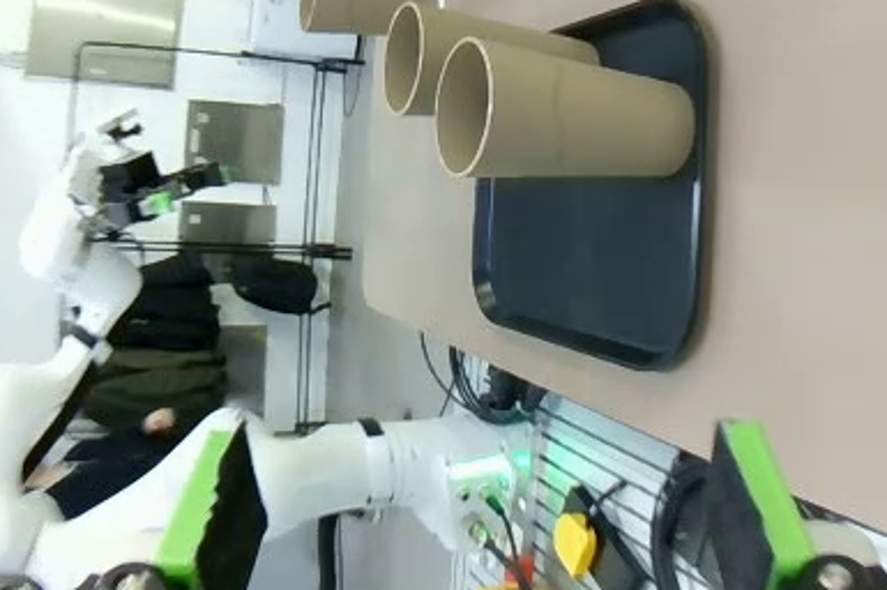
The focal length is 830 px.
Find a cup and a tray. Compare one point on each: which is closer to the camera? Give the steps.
Cup: at (521, 111), depth ≈ 47.8 cm
Tray: at (588, 266), depth ≈ 65.7 cm
Comparison: 47.8 < 65.7
Closer: cup
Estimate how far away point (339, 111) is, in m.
4.550
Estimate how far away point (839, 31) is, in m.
0.428
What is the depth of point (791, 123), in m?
0.463
